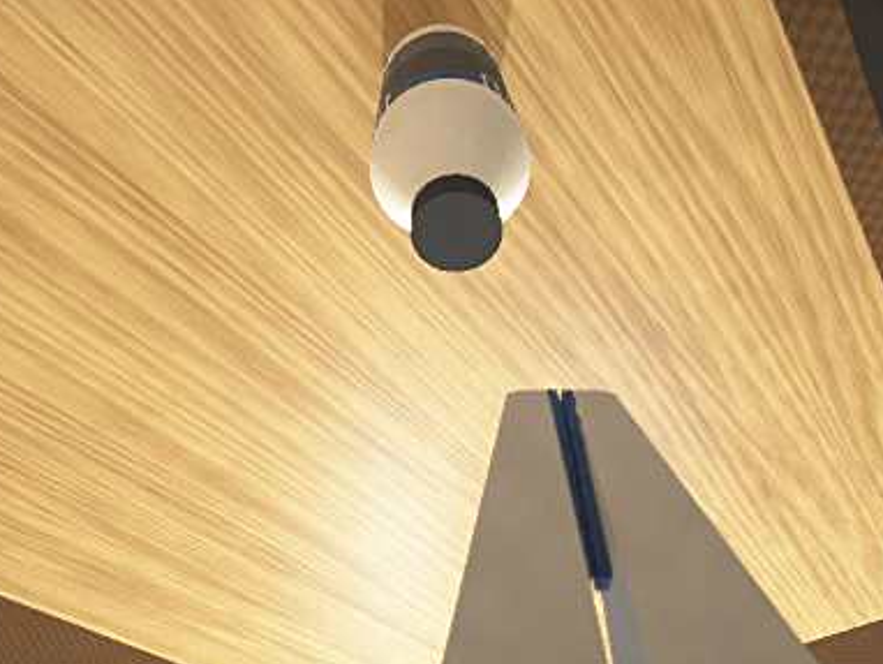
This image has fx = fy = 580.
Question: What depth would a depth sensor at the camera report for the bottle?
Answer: roughly 0.199 metres

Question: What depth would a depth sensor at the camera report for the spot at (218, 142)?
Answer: roughly 0.326 metres

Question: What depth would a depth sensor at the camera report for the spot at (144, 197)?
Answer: roughly 0.344 metres

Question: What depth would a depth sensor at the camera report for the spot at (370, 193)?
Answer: roughly 0.348 metres

